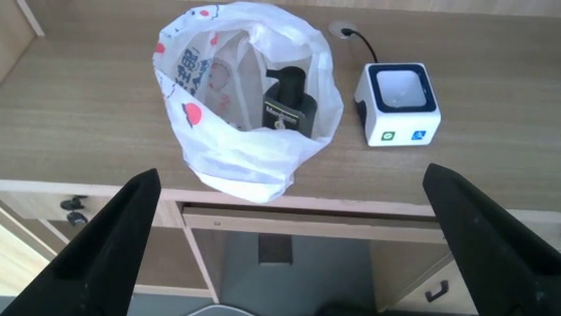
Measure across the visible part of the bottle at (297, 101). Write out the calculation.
Actual size ≈ 6.4 cm
Edges: (264, 98), (316, 103)
Size in the image = √((316 - 264)² + (103 - 98)²) = 52 px
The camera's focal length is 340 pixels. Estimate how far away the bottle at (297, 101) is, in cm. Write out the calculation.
Depth = focal length · actual size / size in the image = 340 · 6.4 / 52 = 41.8 cm
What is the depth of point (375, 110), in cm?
46.6
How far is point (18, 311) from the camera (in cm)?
7.2
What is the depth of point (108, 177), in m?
0.465
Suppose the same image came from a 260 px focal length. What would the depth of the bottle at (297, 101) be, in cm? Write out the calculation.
Depth = focal length · actual size / size in the image = 260 · 6.4 / 52 = 32.0 cm
